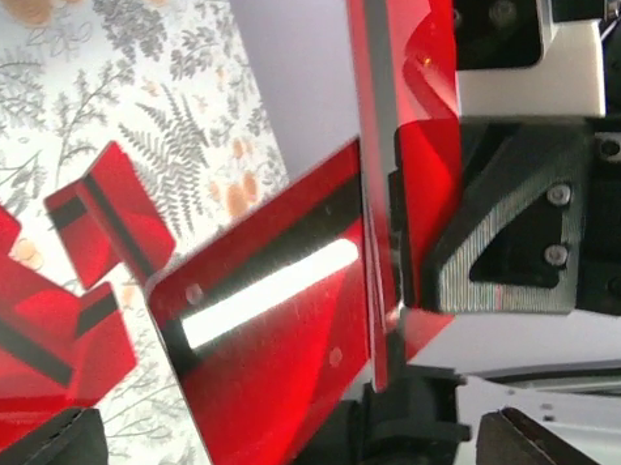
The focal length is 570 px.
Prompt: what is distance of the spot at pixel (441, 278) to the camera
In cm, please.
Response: Approx. 15.2 cm.

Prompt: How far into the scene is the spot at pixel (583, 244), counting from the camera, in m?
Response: Approx. 0.201 m.

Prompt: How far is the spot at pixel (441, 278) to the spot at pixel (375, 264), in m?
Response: Approx. 0.027 m.

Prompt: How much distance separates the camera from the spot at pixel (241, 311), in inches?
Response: Approx. 4.0 in.

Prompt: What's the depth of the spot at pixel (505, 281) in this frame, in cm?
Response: Approx. 18.4 cm.

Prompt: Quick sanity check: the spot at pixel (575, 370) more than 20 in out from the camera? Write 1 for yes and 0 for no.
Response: 1

